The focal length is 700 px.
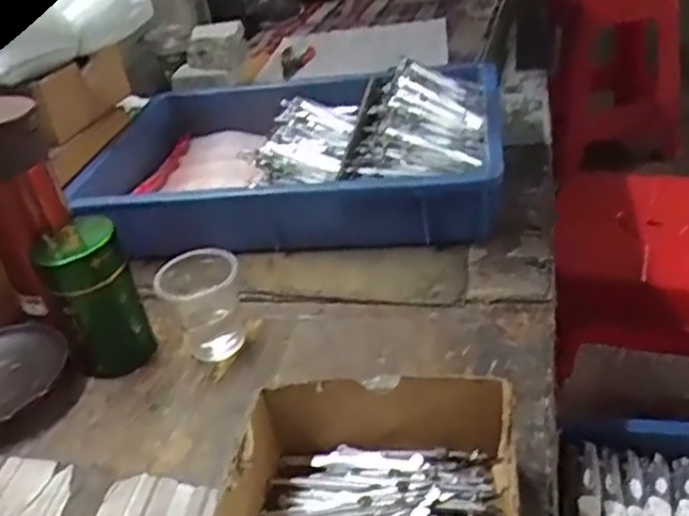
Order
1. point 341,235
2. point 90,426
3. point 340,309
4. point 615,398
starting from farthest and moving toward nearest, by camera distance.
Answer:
point 615,398 → point 341,235 → point 340,309 → point 90,426

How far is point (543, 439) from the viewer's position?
46.0cm

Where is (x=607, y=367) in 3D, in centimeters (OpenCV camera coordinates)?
(49.7, 20.7, 131.5)

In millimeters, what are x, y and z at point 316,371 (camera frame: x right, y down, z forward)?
(-23, 92, 567)

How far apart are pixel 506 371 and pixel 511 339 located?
3.4 centimetres

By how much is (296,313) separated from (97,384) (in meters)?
0.175

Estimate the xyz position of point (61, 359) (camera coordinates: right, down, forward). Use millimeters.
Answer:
(-234, 84, 576)

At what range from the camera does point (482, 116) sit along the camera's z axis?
0.715m

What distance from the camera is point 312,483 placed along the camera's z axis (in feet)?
1.419

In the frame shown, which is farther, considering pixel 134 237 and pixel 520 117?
pixel 520 117

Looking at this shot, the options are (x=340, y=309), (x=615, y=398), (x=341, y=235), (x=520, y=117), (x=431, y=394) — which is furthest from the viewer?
(x=615, y=398)

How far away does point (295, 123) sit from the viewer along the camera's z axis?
813 millimetres

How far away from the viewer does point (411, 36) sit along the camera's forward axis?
3.719 ft

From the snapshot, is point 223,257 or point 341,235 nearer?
point 223,257

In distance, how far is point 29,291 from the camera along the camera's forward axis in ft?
1.930

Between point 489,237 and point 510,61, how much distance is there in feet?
1.521

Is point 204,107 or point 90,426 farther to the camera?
point 204,107

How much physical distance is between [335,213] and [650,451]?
335mm

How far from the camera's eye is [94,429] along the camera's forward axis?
0.532 metres

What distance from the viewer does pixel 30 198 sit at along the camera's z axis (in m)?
0.563

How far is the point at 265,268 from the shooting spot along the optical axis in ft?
2.183

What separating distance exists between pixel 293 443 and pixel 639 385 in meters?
1.040

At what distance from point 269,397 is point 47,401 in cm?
22.2
